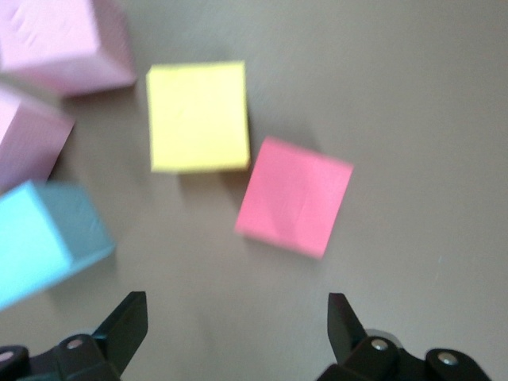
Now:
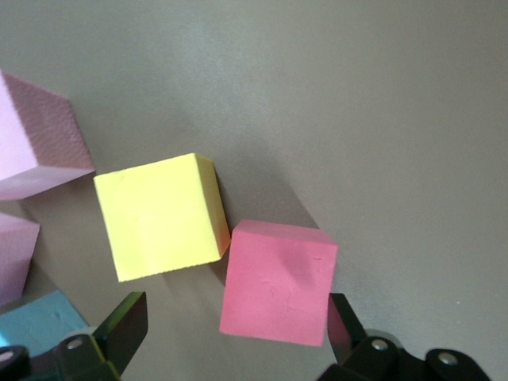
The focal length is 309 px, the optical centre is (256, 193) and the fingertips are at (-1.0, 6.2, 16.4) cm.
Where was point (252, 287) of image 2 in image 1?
[271, 194]
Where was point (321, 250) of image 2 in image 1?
[335, 172]
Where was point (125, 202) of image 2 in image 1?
[172, 97]
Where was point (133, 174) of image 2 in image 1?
[184, 74]
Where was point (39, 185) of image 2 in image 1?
[84, 83]
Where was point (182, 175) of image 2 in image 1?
[229, 83]
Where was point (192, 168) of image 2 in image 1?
[239, 77]
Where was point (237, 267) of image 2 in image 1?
[261, 174]
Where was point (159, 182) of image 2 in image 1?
[207, 85]
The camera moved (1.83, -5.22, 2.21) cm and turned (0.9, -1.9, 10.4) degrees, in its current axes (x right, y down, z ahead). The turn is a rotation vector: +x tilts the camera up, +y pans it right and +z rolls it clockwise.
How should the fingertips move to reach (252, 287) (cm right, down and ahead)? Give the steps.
Same point in image 1: (271, 194)
Lens distortion: small
Without the rotation = (271, 194) rotated by (-0.9, 1.9, -10.4) degrees = (282, 195)
Shift in y = 195 - 287 = -92 px
Pixels from centre = 195 - 193 = 2 px
Depth = (focal length × move down - pixels from centre × move ahead) / shift = (309 × (-5.22) - 2 × 2.21) / (-92) = (-1612.98 - 4.42) / (-92) = -1617.4 / (-92) = 17.6 cm
Right of the camera = (x - centre x) × depth / focal length = (252 - 256) × 17.6 / 309 = -0.2 cm
Down from the camera = (y - centre y) × depth / focal length = (287 - 193) × 17.6 / 309 = 5.4 cm
Offset = (right, down, depth) - fingertips = (-0.2, 5.4, 17.6) - (-1.0, 6.2, 16.4) = (0.8, -0.8, 1.2) cm
Between the fingers? maybe
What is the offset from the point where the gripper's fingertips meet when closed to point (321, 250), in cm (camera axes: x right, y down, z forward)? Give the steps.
Same point in image 1: (335, 172)
Lens distortion: small
Without the rotation = (335, 172) rotated by (-0.9, 1.9, -10.4) degrees = (341, 162)
Shift in y = 162 - 250 = -88 px
Pixels from centre = 162 - 193 = -31 px
Depth = (focal length × move down - pixels from centre × move ahead) / shift = (309 × (-5.22) - (-31) × 2.21) / (-88) = (-1612.98 - (-68.51)) / (-88) = -1544.47 / (-88) = 17.6 cm
Right of the camera = (x - centre x) × depth / focal length = (321 - 256) × 17.6 / 309 = 3.7 cm
Down from the camera = (y - centre y) × depth / focal length = (250 - 193) × 17.6 / 309 = 3.2 cm
Offset = (right, down, depth) - fingertips = (3.7, 3.2, 17.6) - (-1.0, 6.2, 16.4) = (4.7, -3.0, 1.2) cm
Between the fingers? no
